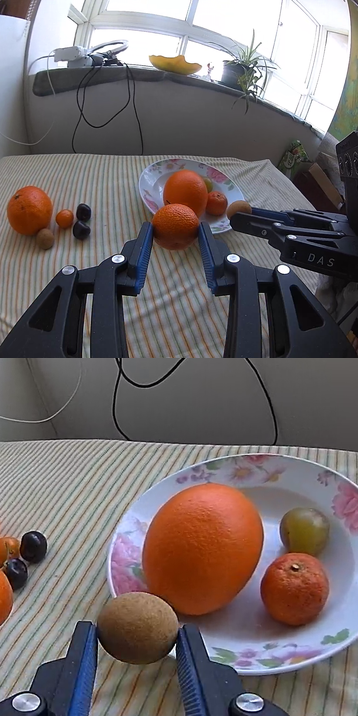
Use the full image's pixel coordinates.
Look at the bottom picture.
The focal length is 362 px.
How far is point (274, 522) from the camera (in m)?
0.244
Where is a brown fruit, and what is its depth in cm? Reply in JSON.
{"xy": [138, 627], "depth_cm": 11.3}
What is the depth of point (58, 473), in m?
0.386
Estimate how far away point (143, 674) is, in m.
0.194
